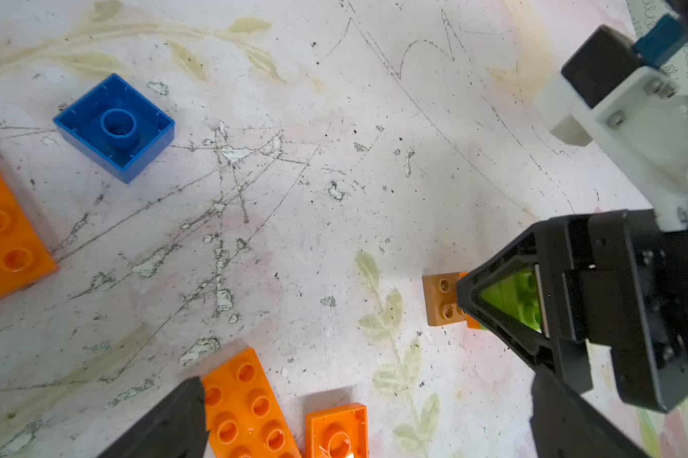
**Where does the blue square at (116, 126) sit laterally compared with the fingertips? A rough figure will do.**
5 inches left

**Along the approach direction, how far is the blue square at (116, 126) past the fingertips? A rough figure will do.**
4 inches

